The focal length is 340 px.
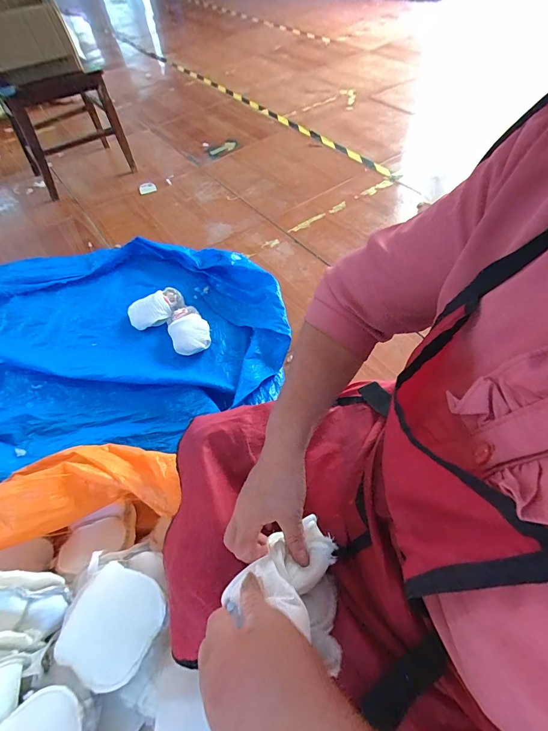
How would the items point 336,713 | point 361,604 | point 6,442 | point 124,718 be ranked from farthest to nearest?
point 6,442
point 124,718
point 361,604
point 336,713

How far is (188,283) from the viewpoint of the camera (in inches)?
47.46

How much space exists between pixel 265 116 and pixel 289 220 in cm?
107.1

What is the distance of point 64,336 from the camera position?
1.088 meters

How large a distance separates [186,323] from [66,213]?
870mm

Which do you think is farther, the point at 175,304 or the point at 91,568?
the point at 175,304

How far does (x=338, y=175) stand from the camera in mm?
1591

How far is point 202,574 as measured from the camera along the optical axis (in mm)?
381

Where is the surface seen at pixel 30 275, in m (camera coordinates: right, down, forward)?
(-0.860, -0.320, 1.212)

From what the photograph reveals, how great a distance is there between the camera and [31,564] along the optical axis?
71.1 centimetres

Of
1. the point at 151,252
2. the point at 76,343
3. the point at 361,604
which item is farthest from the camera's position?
the point at 151,252

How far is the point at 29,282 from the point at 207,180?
92.9cm

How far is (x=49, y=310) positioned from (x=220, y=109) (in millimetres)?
1706

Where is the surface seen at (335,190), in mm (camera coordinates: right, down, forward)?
(274, -777, 1525)

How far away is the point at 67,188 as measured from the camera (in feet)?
5.412

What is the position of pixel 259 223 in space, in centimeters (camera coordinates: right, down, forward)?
(-5.9, -59.0, 142.8)

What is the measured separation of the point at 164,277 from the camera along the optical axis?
1211 millimetres

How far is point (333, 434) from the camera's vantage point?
0.462 metres

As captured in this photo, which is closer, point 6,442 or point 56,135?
point 6,442

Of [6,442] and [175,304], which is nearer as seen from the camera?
[6,442]

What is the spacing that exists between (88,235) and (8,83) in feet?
1.641

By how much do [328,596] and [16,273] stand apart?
1.404 m

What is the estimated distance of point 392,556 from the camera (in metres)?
0.325
